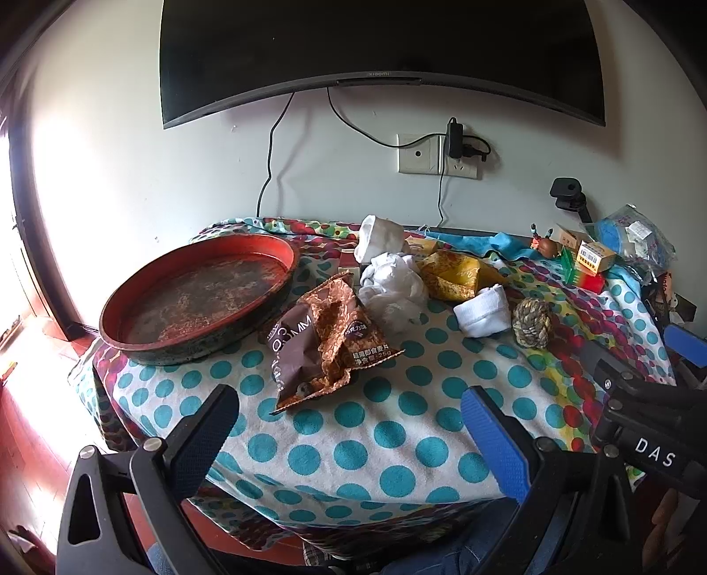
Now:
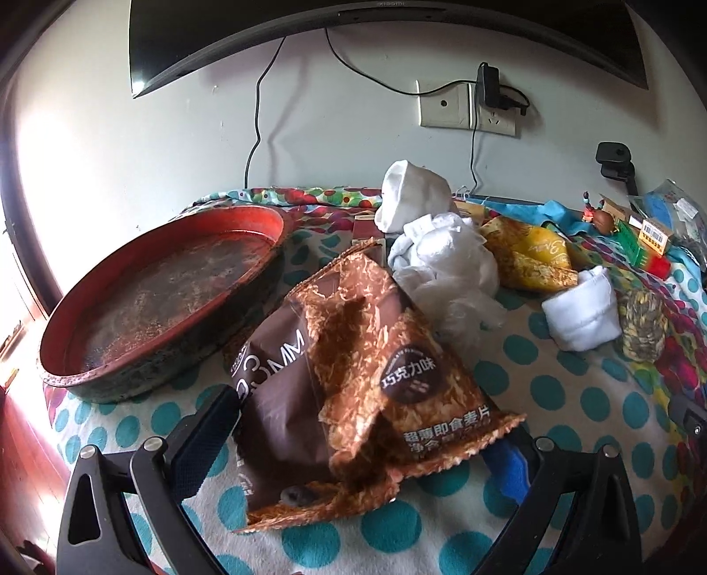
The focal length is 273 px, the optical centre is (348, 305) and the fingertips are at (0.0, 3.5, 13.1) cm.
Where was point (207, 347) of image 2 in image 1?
[247, 329]
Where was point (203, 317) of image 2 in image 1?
[249, 311]
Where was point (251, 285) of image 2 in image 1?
[277, 293]
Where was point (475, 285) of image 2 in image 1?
[406, 296]
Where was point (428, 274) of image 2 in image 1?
[379, 290]
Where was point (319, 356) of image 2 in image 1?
[318, 325]
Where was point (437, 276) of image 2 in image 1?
[384, 291]
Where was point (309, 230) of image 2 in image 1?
[309, 257]
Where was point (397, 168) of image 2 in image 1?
[369, 220]
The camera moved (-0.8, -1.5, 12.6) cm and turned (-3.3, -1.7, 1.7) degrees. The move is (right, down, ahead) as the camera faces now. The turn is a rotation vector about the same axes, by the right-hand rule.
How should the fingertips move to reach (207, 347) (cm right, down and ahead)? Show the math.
Match in image 1: (247, 329)
Lens distortion: too large to triangulate
Depth ≈ 15.9 cm
Right of the camera ≈ -9.2 cm
Down from the camera ≈ 2.7 cm
From the fingertips = (right, down, depth) - fingertips = (-9.2, 2.7, 15.9) - (0.0, 3.5, 13.1) = (-9.2, -0.8, 2.8) cm
If I closed now, would that point be between the fingertips? no
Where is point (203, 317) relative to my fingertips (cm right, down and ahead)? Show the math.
Match in image 1: (249, 311)
Lens distortion: too large to triangulate
Depth ≈ 14.0 cm
Right of the camera ≈ -8.3 cm
Down from the camera ≈ 0.7 cm
From the fingertips = (right, down, depth) - fingertips = (-8.3, 0.7, 14.0) - (0.0, 3.5, 13.1) = (-8.3, -2.8, 0.9) cm
If I closed now, would that point be between the fingertips? no
